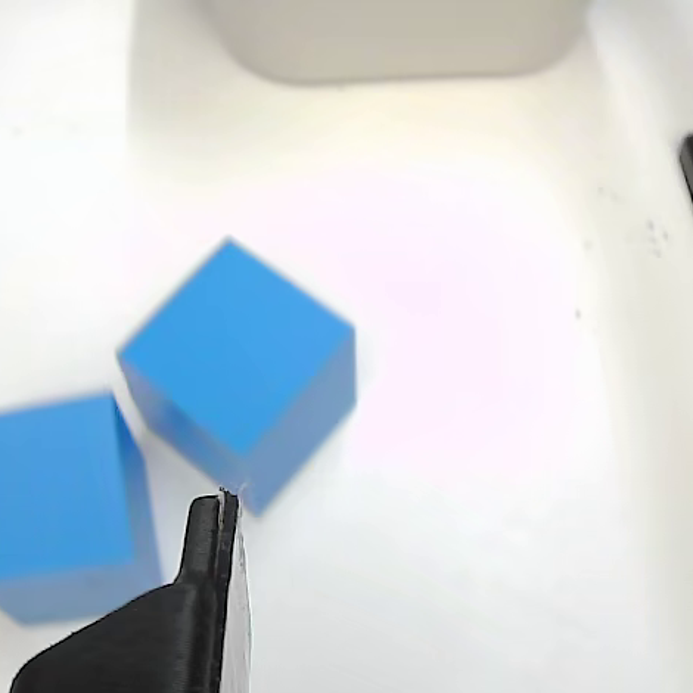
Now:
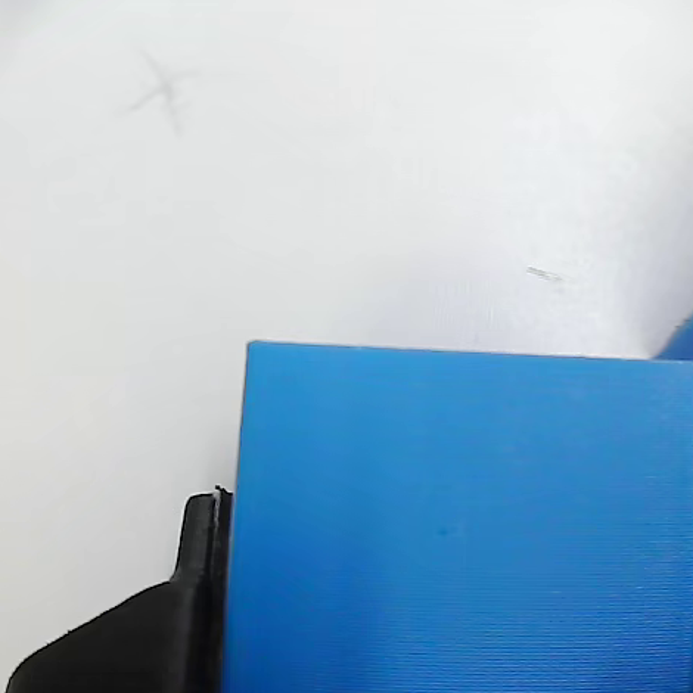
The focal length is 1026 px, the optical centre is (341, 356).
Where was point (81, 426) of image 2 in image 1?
out of view
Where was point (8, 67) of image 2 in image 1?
out of view
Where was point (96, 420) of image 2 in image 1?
out of view
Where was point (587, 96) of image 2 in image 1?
[104, 307]
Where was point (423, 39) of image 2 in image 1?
[35, 296]
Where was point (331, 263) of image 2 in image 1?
out of view
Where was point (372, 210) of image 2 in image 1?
[14, 375]
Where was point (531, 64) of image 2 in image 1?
[80, 297]
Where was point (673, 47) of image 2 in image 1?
[148, 272]
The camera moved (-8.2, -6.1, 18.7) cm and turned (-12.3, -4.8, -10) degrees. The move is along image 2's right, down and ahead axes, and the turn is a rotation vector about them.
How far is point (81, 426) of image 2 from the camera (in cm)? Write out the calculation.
In image 1: out of view, so can't triangulate
Estimated depth ≈ 13.8 cm
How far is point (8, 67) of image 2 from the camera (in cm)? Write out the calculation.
In image 1: out of view, so can't triangulate
Estimated depth ≈ 15.6 cm
